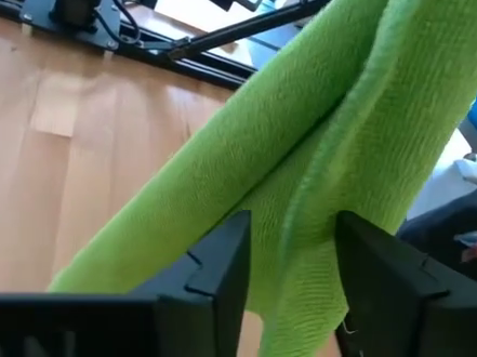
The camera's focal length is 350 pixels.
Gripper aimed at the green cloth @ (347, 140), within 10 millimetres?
No
